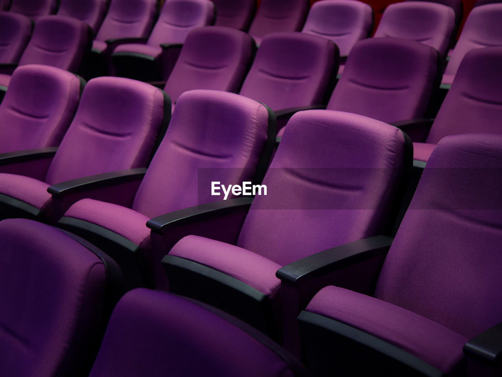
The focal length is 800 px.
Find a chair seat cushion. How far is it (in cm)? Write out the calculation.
Location: (392, 325)
Edge pixels: (316, 294), (462, 355)
Apparent size = sqrt((462 - 316)**2 + (355 - 294)**2) = 158 px
True size ~ 41.7 cm
Depth = focal length * true size / apparent size = 800 * 41.7 / 158 = 211.1 cm
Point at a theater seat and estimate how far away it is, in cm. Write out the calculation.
Location: (186, 342)
Edge pixels: (106, 332), (304, 368)
Apparent size = sqrt((304 - 106)**2 + (368 - 332)**2) = 201 px
True size ~ 41.9 cm
Depth = focal length * true size / apparent size = 800 * 41.9 / 201 = 166.8 cm
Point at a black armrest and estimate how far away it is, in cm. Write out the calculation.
Location: (334, 259)
Edge pixels: (278, 277), (391, 240)
Apparent size = sqrt((391 - 278)**2 + (277 - 240)**2) = 119 px
True size ~ 35.2 cm
Depth = focal length * true size / apparent size = 800 * 35.2 / 119 = 236.6 cm
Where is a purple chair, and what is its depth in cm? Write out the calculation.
Location: (296, 218)
Edge pixels: (208, 302), (394, 127)
Apparent size = sqrt((394 - 208)**2 + (302 - 127)**2) = 255 px
True size ~ 83.0 cm
Depth = focal length * true size / apparent size = 800 * 83.0 / 255 = 260.4 cm
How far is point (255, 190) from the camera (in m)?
2.962
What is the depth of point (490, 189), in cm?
236.0
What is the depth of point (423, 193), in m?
2.486
